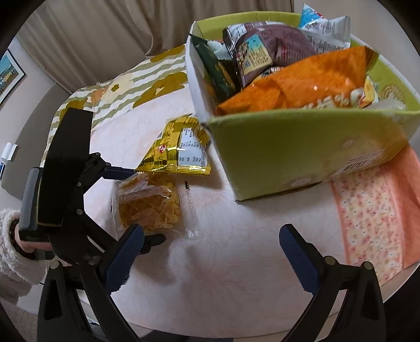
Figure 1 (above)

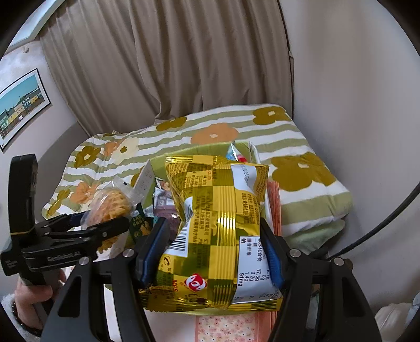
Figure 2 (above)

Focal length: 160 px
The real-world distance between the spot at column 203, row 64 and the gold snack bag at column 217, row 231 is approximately 129.5cm.
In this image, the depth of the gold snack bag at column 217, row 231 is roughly 8.7cm.
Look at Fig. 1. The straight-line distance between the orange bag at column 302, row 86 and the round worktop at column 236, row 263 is 16.1cm.
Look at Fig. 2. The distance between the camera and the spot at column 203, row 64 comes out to 100.6cm.
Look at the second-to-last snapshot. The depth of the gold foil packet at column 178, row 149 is 16.6cm.
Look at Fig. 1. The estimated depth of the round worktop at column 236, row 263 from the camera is 14.8cm.
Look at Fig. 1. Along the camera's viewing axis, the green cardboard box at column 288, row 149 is 8.1cm out.
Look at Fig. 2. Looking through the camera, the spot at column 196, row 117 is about 114.7cm away.
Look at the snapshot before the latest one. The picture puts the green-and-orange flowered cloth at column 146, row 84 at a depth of 72.9cm.
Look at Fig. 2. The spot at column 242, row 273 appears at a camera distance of 7.4cm.
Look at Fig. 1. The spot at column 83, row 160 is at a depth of 7.1cm.
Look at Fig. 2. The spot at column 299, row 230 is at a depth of 44.7cm.
